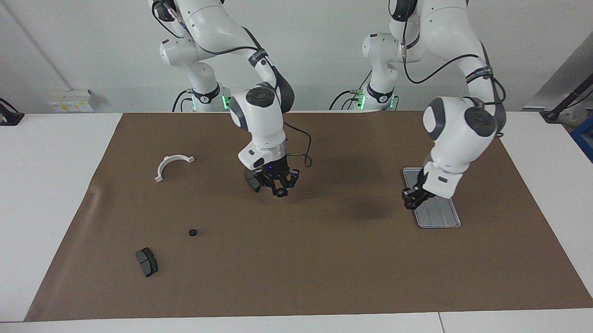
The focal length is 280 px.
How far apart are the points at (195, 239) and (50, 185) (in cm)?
58.0
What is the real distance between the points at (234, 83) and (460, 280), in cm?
163.0
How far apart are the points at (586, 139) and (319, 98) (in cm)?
199.7
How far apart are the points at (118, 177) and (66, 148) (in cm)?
28.4
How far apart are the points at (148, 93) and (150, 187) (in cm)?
117.3
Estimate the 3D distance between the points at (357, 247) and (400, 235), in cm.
15.1
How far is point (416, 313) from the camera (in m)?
0.786
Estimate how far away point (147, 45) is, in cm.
162.1
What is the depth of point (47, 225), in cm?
91.3
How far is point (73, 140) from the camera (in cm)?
112.2
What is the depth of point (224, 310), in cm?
78.2
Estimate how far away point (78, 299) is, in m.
0.791
